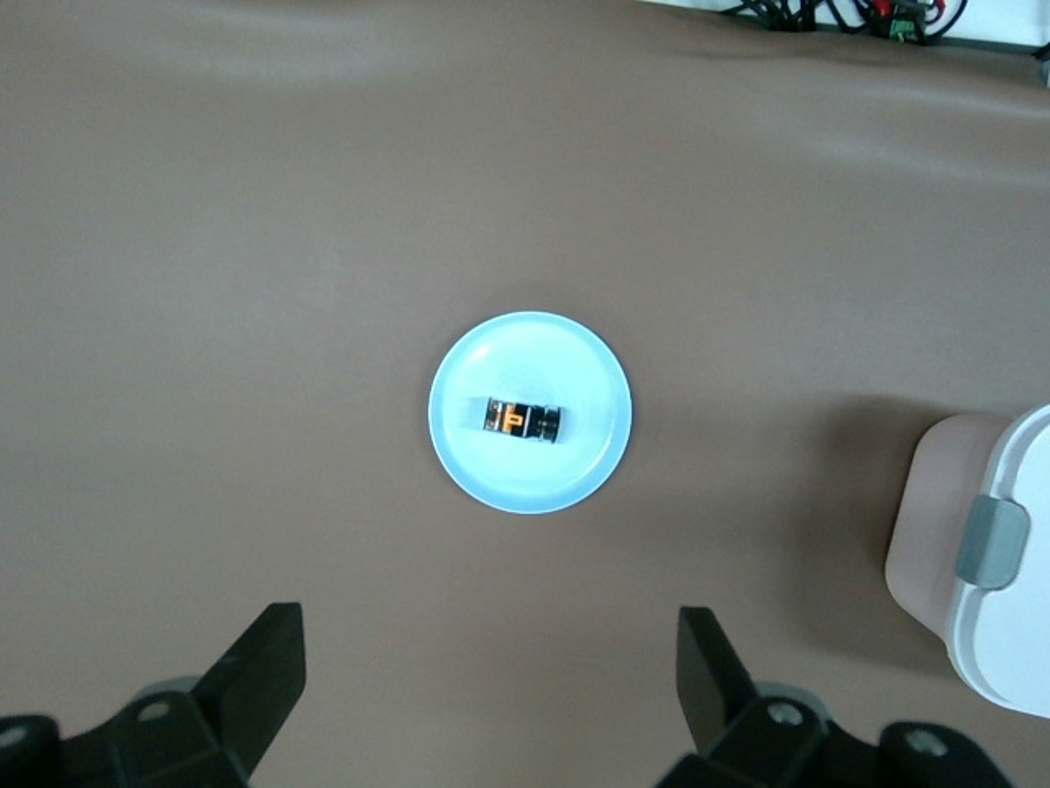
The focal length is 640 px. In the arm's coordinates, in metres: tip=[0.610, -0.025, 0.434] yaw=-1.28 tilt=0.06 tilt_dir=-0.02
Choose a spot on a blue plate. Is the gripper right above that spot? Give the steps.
Blue plate: pixel (522, 357)
Spot straight below the gripper: (511, 453)
Error right in the image ≈ 0.011 m
Error up in the image ≈ 0.091 m
Image right, in the arm's axes = (cos(yaw), sin(yaw)) = (cos(-1.28), sin(-1.28)) = (0.287, -0.958)
Image up, in the arm's axes = (-sin(yaw), cos(yaw)) = (0.958, 0.287)
Move = error right × image right + error up × image up = 0.011 × (0.287, -0.958) + 0.091 × (0.958, 0.287) = (0.090, 0.016) m
Target = tip + move = (0.610, -0.025) + (0.090, 0.016) = (0.700, -0.009) m
Distance to move = √(0.090² + 0.016²) = 0.091 m
Lined up (within 0.02 m)? 0.091 ≥ 0.02, so no
